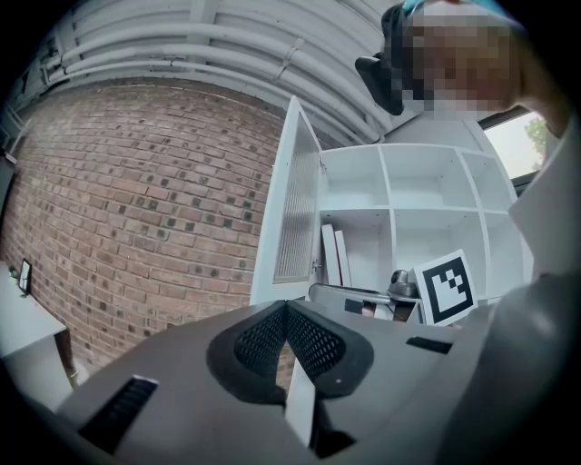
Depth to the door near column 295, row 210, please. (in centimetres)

Approx. 35.8 centimeters.

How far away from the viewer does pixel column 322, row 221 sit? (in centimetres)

Approx. 61.0 centimeters.

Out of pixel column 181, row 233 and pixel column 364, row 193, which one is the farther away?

Pixel column 364, row 193.

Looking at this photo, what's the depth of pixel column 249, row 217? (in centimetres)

Approx. 66.6 centimeters.

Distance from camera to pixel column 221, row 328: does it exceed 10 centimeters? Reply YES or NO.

NO.

